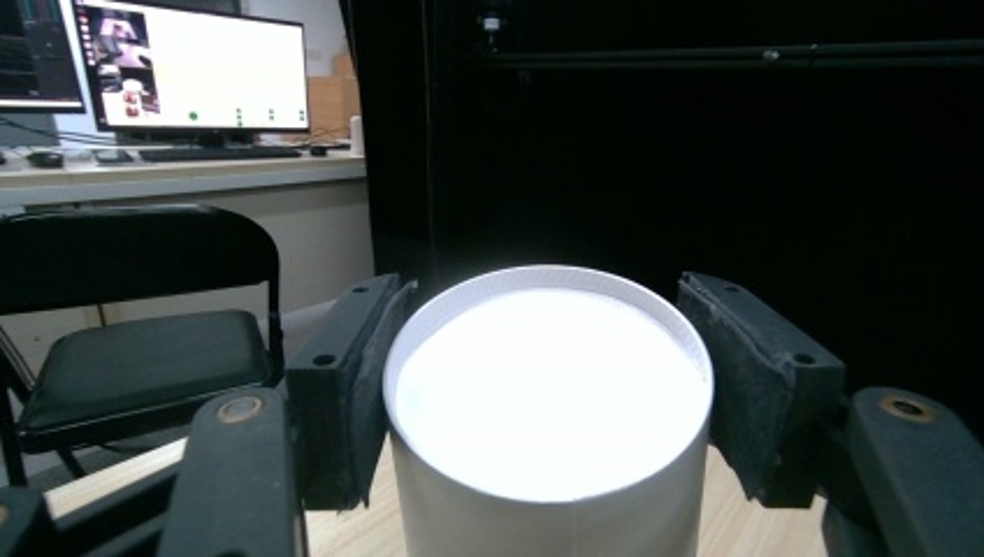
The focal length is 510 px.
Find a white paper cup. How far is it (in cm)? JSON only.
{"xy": [551, 402], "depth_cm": 8.0}
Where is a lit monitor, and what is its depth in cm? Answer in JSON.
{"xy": [193, 61], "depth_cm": 151.2}
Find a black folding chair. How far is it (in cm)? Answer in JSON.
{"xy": [131, 349], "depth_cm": 103.4}
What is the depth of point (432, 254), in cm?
155.2
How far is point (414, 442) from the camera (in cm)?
7.6
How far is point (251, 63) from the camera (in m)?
1.599
